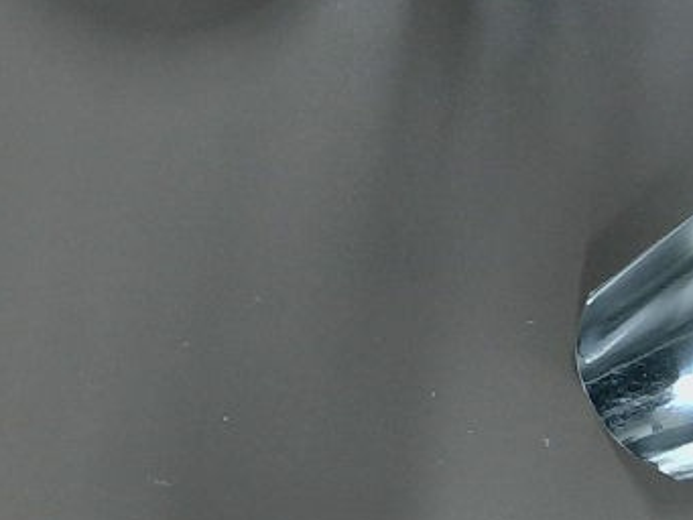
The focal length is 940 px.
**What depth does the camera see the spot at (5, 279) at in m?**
It's roughly 0.360 metres from the lens.

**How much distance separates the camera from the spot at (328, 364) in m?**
It's 0.340 metres away.

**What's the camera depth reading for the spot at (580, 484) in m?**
0.322 metres, roughly.

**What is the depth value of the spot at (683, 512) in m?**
Roughly 0.316 metres from the viewpoint.

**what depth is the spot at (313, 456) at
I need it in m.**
Around 0.336 metres.

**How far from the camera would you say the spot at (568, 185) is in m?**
About 0.336 metres from the camera.

